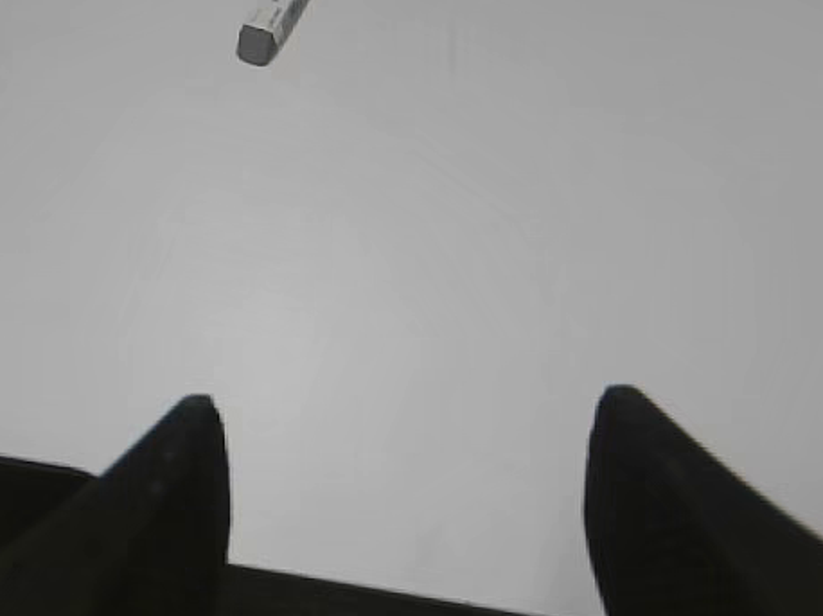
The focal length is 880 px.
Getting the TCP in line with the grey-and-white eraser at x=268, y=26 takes 5.8 cm to the left and 1.0 cm up.
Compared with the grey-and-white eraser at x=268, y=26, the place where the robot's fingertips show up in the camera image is lower.
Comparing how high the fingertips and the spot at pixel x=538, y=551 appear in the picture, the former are higher.
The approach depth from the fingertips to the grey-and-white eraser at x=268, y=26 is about 31.7 cm.
